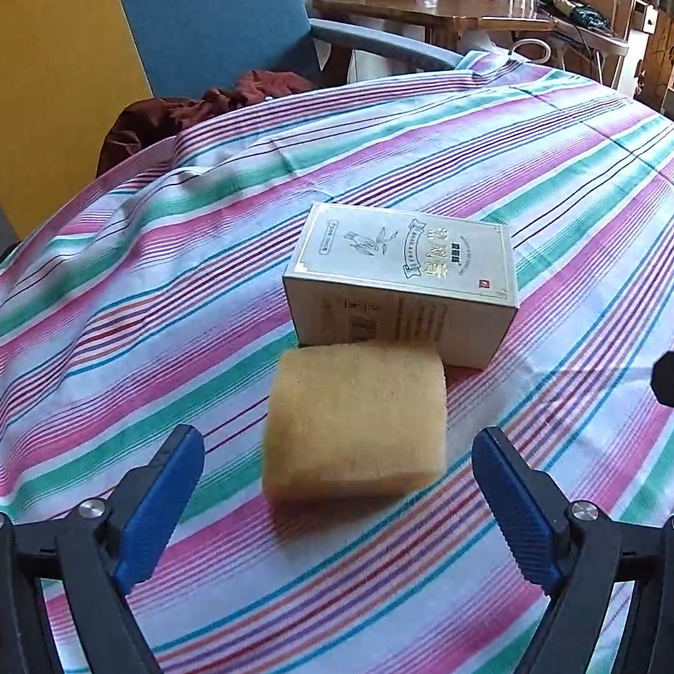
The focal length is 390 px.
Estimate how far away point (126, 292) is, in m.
0.210
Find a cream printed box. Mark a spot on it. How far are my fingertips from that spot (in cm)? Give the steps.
Where the fingertips would meet: at (336, 422), depth ~ 13.1 cm
Cream printed box: at (401, 279), depth ~ 15.3 cm
Forward = object depth - fingertip depth = 15.3 - 13.1 = 2.2 cm
Right of the fingertips ~ 2.6 cm
Down from the fingertips ~ -5.2 cm
Straight-line distance = sqrt(forward**2 + right**2 + down**2) = sqrt(2.2**2 + 2.6**2 + (-5.2)**2) = 6.2 cm
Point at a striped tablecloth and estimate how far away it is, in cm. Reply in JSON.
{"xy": [622, 233], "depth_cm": 23.2}
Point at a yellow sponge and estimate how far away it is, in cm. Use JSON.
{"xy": [356, 425], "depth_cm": 13.3}
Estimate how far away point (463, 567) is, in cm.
12.7
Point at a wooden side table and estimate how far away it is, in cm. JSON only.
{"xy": [433, 4], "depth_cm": 71.0}
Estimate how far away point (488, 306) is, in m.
0.145
